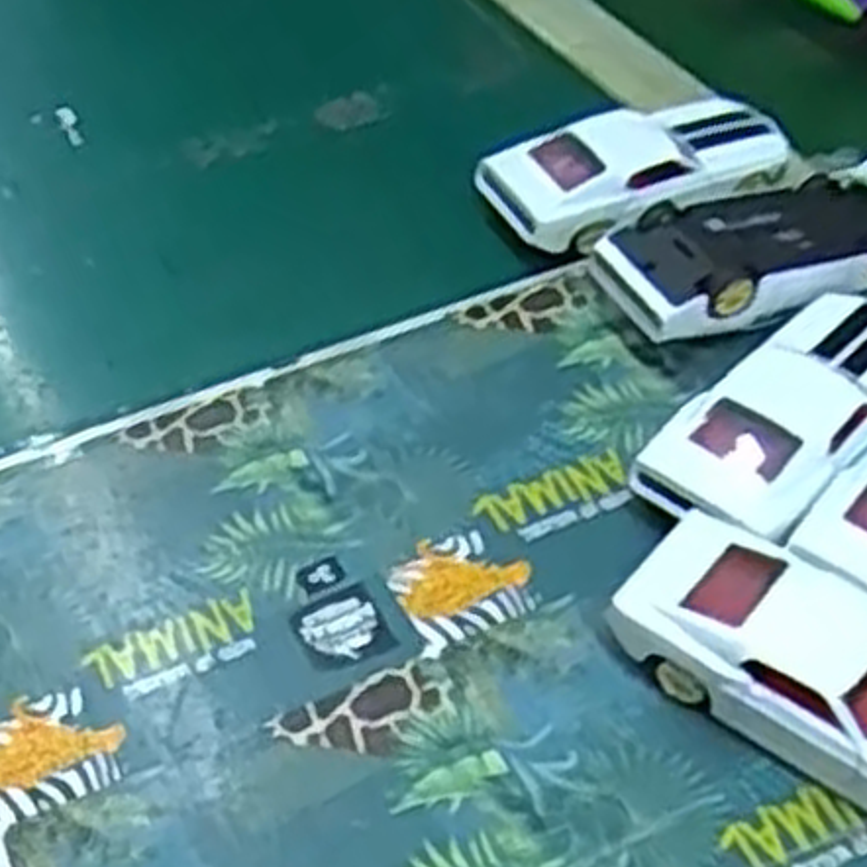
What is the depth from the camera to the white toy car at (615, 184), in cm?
59.7
